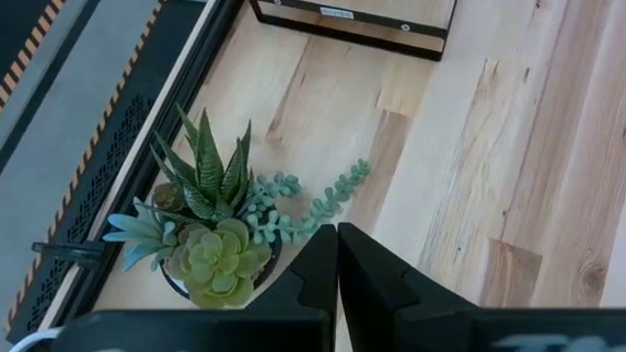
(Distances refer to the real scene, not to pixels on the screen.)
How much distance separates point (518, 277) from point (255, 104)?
285mm

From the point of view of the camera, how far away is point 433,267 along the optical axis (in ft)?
0.975

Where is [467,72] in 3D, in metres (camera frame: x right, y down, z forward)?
(0.146, -0.098, 0.340)

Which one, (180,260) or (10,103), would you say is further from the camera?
(10,103)

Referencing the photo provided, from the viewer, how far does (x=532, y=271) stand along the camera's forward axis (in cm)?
28.4

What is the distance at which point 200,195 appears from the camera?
0.782 ft

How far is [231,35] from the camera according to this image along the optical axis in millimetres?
400

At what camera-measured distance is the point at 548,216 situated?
0.961 feet

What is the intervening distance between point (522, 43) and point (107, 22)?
188.3 centimetres

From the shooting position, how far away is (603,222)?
285 millimetres

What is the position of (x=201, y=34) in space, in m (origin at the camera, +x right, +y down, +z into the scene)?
(-0.122, -0.155, 0.383)

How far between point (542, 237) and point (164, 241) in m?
0.294

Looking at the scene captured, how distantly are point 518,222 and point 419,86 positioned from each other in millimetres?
149

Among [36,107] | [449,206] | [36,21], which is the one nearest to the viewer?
[449,206]

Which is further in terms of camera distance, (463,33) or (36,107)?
(36,107)

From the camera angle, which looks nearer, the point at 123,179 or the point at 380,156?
the point at 380,156

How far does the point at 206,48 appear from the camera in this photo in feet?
1.246

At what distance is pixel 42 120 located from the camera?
1569 mm

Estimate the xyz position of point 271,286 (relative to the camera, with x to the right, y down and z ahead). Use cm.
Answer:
(-0.8, 2.1, 6.5)

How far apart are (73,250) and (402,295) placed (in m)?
0.355

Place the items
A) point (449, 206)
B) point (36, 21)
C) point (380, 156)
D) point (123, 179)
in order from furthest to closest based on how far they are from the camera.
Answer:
point (36, 21), point (123, 179), point (380, 156), point (449, 206)

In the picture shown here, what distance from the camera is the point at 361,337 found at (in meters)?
0.078

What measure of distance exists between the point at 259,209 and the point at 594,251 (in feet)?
0.862
